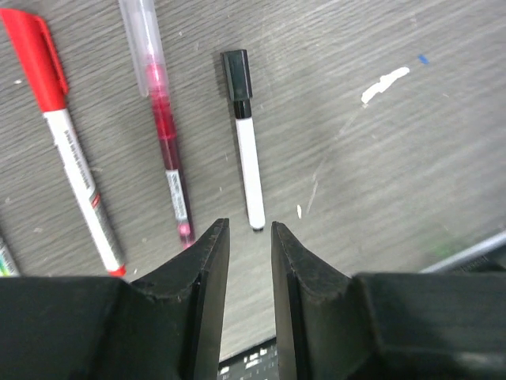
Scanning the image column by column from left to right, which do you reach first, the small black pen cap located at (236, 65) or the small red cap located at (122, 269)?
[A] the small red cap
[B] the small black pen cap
A
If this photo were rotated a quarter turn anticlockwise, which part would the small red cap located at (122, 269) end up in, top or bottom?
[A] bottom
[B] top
A
